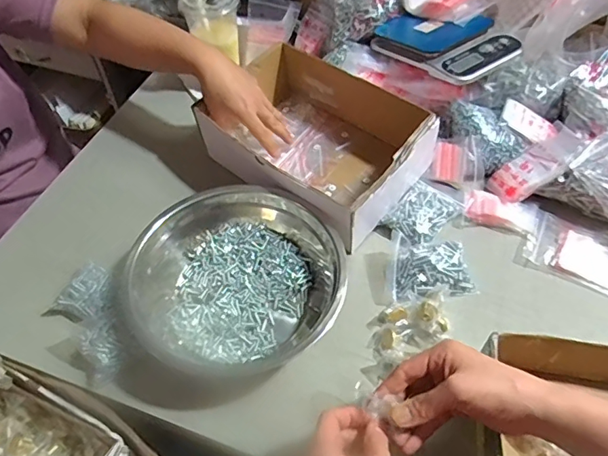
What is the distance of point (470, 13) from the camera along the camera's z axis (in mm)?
763

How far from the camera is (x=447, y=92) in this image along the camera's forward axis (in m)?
0.707

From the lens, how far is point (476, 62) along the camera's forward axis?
2.265 ft

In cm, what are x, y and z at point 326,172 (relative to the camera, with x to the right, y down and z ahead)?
(3.3, -8.1, 72.2)

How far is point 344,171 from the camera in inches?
28.23

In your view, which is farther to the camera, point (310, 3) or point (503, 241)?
point (310, 3)

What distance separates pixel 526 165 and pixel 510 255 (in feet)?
0.445

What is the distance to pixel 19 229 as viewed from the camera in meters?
0.645

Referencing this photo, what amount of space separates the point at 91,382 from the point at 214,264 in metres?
0.194

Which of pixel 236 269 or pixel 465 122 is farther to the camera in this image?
pixel 465 122

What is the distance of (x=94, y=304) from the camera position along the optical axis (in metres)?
0.585

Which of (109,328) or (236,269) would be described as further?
(236,269)

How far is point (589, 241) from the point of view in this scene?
65.3 cm

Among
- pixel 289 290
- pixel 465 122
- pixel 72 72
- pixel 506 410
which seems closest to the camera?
pixel 506 410

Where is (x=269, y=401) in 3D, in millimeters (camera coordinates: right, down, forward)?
(-37, 185, 523)

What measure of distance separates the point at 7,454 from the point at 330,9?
77.6 cm

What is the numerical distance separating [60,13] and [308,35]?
387 millimetres

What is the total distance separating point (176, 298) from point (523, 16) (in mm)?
641

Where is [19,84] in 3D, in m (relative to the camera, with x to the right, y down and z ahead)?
(-0.478, -0.241, 0.826)

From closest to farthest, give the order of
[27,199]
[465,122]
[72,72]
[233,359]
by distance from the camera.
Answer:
[233,359], [465,122], [27,199], [72,72]

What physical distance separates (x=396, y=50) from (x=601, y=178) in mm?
333

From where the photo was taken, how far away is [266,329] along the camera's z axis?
0.581 meters

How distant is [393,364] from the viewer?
54.7 centimetres
